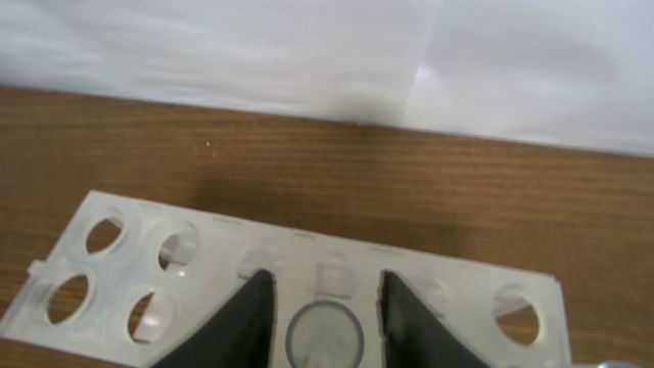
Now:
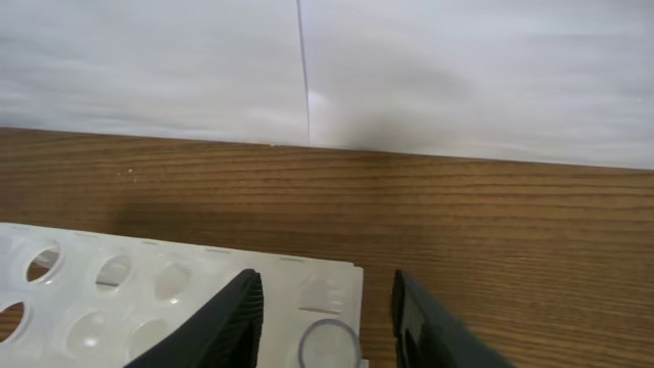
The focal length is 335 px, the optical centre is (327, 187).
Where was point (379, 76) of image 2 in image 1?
[510, 50]
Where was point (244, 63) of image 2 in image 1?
[356, 29]
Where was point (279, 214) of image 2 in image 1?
[374, 199]
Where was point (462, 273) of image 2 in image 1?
[582, 276]
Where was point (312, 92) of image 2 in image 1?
[421, 68]
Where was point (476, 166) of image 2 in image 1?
[586, 158]
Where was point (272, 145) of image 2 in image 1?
[359, 124]
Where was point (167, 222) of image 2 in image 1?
[252, 202]
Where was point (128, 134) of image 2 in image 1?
[201, 105]
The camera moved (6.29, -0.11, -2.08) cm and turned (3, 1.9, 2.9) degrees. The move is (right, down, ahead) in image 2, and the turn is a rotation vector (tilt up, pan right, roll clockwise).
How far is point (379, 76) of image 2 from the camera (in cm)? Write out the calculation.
In image 1: (510, 50)
Lens distortion: small
Corrected for the turn = (510, 50) rotated by (-3, -1.9, -2.9) degrees = (486, 64)
Shift in x = 486 - 379 = 107 px
Pixels from centre = 486 - 327 = 159 px
Depth = (focal length * move right - pixels from centre * move ahead) / shift = (335 * 6.29 - 159 * (-2.08)) / 107 = (2107.15 - (-330.72)) / 107 = 2437.87 / 107 = 22.8 cm
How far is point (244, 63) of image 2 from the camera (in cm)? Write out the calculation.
In image 1: (356, 29)
Lens distortion: small
Corrected for the turn = (356, 29) rotated by (-3, -1.9, -2.9) degrees = (337, 49)
Shift in x = 337 - 244 = 93 px
Pixels from centre = 337 - 327 = 10 px
Depth = (focal length * move right - pixels from centre * move ahead) / shift = (335 * 6.29 - 10 * (-2.08)) / 93 = (2107.15 - (-20.8)) / 93 = 2127.95 / 93 = 22.9 cm
